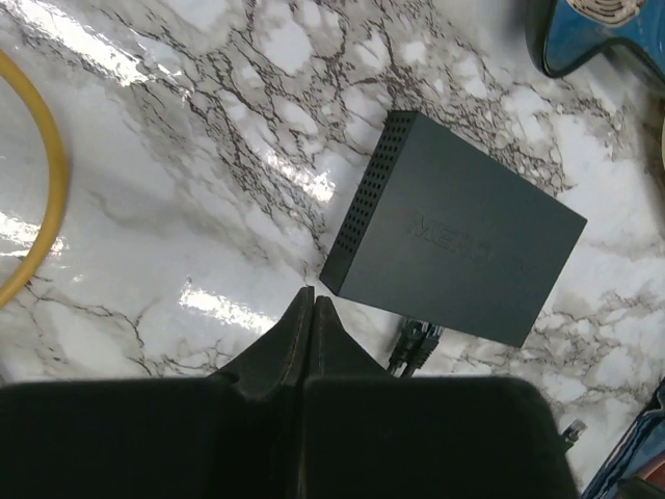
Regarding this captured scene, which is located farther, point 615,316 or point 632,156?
point 615,316

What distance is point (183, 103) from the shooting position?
17.3cm

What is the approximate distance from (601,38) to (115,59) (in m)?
0.239

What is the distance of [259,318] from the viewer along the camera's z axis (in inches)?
8.66

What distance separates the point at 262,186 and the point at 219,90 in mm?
46

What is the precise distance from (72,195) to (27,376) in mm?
86

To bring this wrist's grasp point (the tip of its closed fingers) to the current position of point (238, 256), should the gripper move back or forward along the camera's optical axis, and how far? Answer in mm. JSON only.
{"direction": "forward", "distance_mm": 55}

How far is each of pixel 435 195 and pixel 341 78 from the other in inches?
2.97

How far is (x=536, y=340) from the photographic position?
12.99 inches

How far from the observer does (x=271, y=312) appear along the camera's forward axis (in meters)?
0.222

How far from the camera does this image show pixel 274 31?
180mm

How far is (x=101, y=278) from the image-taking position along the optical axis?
18.1 centimetres

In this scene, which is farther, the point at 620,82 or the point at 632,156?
the point at 632,156

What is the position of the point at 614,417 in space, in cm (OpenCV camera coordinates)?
(29.9, 17.4, 43.1)

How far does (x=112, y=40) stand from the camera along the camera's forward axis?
157 mm

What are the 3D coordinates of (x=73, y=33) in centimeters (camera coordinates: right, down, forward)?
(-9.8, -8.3, 15.1)

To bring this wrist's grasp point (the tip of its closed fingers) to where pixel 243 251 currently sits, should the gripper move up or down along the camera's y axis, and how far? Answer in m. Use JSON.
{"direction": "up", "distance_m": 0.020}

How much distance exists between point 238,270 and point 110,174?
72mm

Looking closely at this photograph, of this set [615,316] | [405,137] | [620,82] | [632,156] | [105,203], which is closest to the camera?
[105,203]

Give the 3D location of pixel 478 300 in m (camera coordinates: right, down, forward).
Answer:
(0.088, 0.028, 0.249)

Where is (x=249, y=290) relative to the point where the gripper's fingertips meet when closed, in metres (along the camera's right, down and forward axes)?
(-0.038, 0.000, 0.064)

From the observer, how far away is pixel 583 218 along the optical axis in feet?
0.872

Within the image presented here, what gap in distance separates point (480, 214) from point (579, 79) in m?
0.125

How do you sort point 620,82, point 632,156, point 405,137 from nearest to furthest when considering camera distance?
point 405,137
point 620,82
point 632,156

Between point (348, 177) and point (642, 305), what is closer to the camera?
point (348, 177)

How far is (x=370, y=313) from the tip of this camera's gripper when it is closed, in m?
0.106

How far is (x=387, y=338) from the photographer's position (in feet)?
0.859
